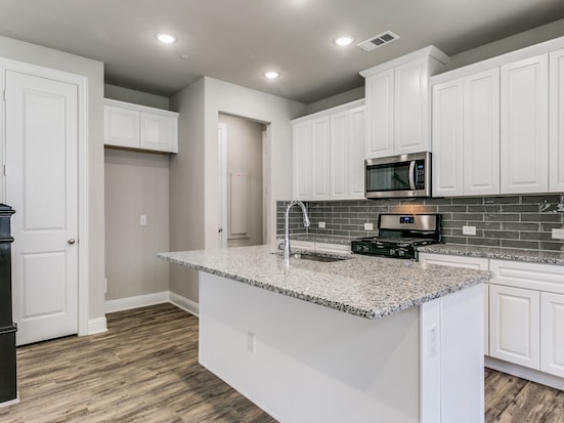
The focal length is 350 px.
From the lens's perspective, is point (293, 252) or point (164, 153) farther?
point (164, 153)

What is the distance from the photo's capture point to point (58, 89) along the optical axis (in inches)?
127

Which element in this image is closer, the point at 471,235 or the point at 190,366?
the point at 190,366

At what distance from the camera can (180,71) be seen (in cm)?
374

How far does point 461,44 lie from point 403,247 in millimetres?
1917

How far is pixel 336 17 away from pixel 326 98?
2.06 metres

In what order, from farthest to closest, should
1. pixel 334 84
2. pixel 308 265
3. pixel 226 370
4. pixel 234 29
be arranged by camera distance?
pixel 334 84
pixel 234 29
pixel 226 370
pixel 308 265

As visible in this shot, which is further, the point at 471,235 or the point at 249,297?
the point at 471,235

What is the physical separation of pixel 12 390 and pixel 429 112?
154 inches

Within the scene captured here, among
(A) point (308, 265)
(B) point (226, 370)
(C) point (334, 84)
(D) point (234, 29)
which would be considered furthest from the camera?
(C) point (334, 84)

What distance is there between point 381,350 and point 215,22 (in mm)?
2656

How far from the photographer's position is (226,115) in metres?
4.21

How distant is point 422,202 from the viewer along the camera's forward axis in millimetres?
3780

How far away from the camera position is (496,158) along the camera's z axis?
2948mm

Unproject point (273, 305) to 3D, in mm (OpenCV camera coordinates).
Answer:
(-49, 550, 2014)

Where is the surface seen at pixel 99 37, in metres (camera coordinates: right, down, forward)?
(-1.59, -1.51, 2.99)

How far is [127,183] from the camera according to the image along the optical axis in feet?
14.0

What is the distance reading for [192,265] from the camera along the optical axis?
203 cm

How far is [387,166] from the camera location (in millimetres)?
3630

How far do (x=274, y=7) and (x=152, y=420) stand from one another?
2897 millimetres

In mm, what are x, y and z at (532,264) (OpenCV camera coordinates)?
(1766, 377, 2514)

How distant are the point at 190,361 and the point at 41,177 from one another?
7.07 ft

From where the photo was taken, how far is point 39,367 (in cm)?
264
